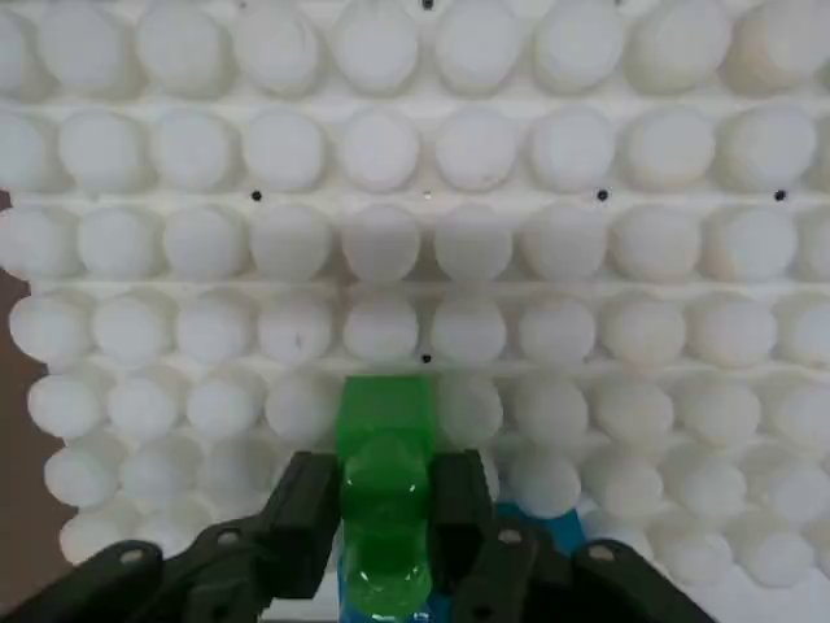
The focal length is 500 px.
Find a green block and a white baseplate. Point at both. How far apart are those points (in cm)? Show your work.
Green block: at (387, 412), depth ~ 15.2 cm
White baseplate: at (620, 312), depth ~ 17.7 cm
Difference in the image plane ~ 8.6 cm
Depth difference = 17.7 - 15.2 = 2.5 cm
Straight-line distance = sqrt(difference in the image plane**2 + depth difference**2) = sqrt(8.6**2 + 2.5**2) = 9.0 cm
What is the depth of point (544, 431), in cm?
18.8
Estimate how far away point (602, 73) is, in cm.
15.4
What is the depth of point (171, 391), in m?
0.195
